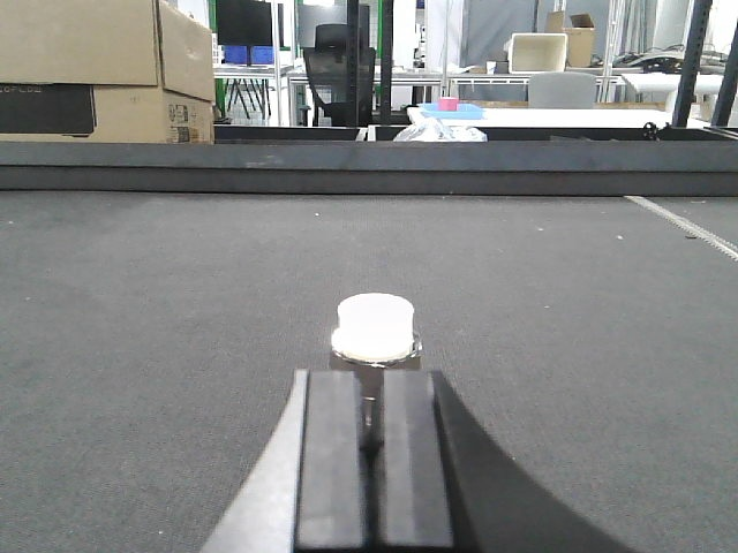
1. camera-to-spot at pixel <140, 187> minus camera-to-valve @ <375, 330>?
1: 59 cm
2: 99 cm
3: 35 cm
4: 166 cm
1
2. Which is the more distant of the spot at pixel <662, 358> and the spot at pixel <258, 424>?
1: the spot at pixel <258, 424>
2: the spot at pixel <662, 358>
2
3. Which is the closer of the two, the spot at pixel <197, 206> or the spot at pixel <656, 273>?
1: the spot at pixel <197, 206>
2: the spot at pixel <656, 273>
2
